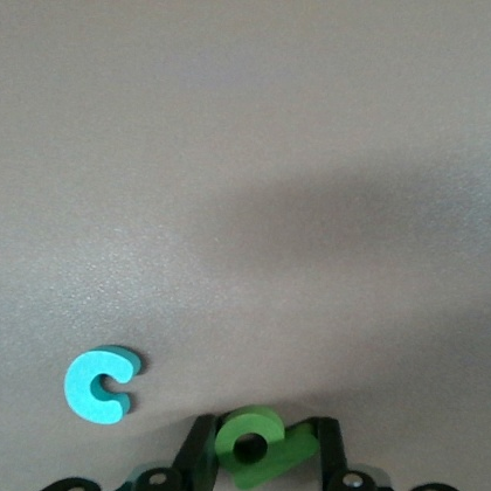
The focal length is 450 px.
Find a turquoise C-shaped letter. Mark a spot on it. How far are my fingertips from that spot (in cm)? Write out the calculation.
Where the fingertips would meet: pixel (266, 456), depth: about 16.4 cm
Turquoise C-shaped letter: pixel (95, 403), depth: about 14.8 cm
Ahead = object depth - fingertip depth = 14.8 - 16.4 = -1.6 cm
Right of the fingertips: about -5.5 cm
Down from the fingertips: about -2.3 cm
Straight-line distance = sqrt(ahead^2 + right^2 + down^2) = sqrt((-1.6)^2 + (-5.5)^2 + (-2.3)^2) = 6.2 cm
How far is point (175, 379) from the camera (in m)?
0.155
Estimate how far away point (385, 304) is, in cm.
15.4
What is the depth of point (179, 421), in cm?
15.6
